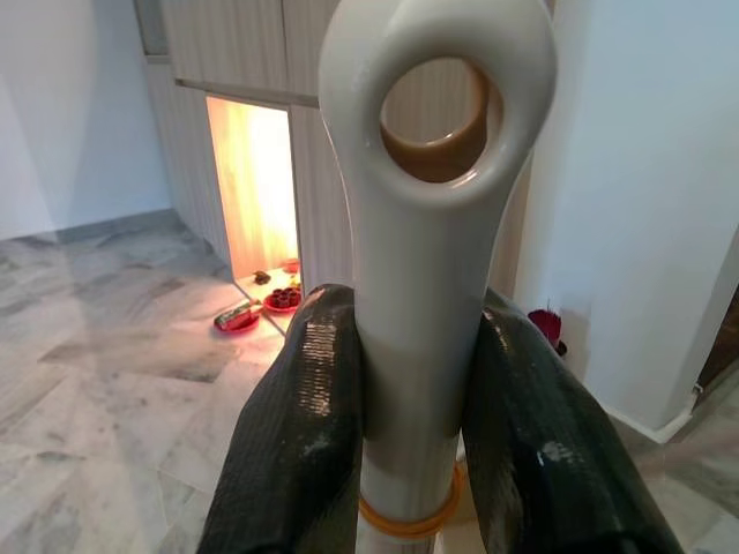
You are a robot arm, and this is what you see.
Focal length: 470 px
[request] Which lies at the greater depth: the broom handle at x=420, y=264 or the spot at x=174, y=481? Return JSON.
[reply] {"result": "spot at x=174, y=481"}
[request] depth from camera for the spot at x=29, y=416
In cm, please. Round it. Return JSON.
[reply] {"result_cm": 118}
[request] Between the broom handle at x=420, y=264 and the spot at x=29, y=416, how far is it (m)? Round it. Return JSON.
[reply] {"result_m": 1.47}
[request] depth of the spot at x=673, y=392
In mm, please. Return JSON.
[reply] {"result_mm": 957}
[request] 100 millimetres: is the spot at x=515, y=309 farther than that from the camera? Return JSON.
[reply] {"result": false}
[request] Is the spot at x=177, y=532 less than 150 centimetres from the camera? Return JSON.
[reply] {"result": true}
